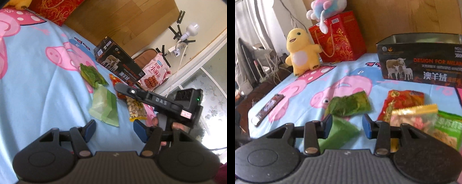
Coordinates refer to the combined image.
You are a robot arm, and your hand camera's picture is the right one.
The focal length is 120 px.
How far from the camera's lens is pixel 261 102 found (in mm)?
434

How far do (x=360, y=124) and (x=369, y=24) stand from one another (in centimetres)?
40.5

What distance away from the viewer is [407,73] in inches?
8.44

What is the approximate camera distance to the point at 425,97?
6.80 inches

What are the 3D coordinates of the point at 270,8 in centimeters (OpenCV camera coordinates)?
(-53.0, -56.8, 53.3)

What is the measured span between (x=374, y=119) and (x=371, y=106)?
0.102ft

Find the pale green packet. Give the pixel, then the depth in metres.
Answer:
(340,135), 0.158 metres

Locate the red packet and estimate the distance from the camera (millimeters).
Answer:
(400,100), 174 millimeters

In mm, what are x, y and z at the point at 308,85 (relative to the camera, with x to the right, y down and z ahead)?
(-132, -20, 384)

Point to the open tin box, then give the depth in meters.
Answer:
[425, 65], 0.180 meters

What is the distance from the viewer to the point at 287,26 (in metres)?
0.626

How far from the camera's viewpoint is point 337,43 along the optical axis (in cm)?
44.1

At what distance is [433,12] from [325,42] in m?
0.434

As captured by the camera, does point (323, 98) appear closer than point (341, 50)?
Yes

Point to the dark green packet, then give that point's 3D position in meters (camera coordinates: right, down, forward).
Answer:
(348, 104), at (0.001, 0.022, 0.221)

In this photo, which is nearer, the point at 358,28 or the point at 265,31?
the point at 358,28

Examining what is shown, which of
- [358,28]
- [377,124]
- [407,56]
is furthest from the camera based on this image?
[358,28]

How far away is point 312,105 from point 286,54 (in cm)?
61.3

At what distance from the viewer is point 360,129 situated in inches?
6.83

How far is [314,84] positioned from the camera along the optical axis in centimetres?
37.6

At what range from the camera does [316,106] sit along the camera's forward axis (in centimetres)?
26.3
